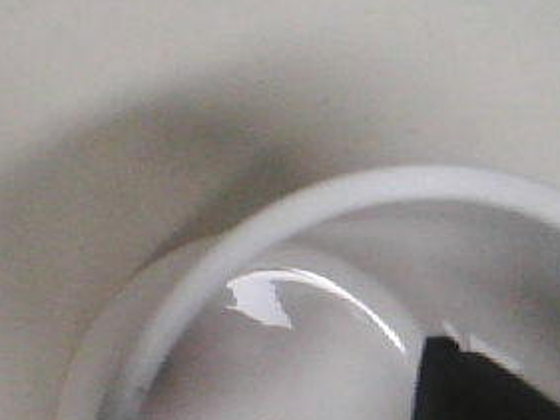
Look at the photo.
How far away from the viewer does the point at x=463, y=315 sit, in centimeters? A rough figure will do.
About 20 centimeters.
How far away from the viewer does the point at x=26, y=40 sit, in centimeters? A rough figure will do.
Approximately 19 centimeters.
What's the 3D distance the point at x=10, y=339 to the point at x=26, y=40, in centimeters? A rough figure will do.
They're about 6 centimeters apart.
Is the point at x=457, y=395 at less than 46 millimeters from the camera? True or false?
false
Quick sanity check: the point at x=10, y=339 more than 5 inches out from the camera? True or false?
true
